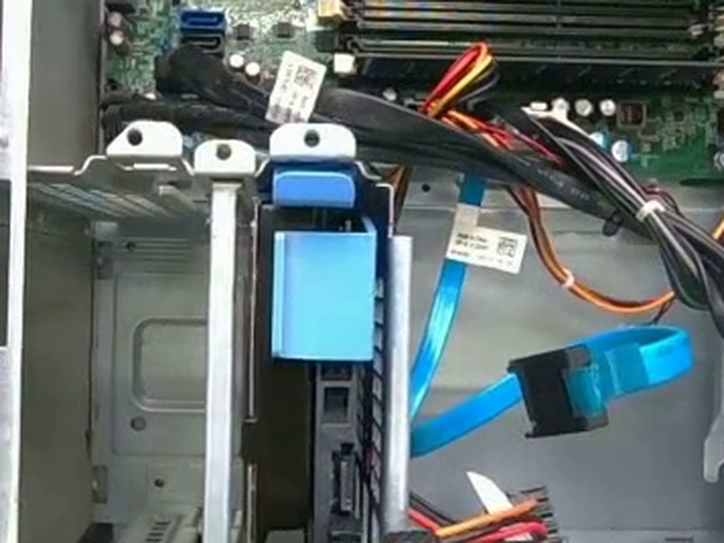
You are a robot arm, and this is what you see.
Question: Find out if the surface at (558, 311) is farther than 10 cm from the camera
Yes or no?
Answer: Yes

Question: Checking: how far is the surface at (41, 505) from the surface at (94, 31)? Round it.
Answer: About 16 cm

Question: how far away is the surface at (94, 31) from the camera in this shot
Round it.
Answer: About 28 cm

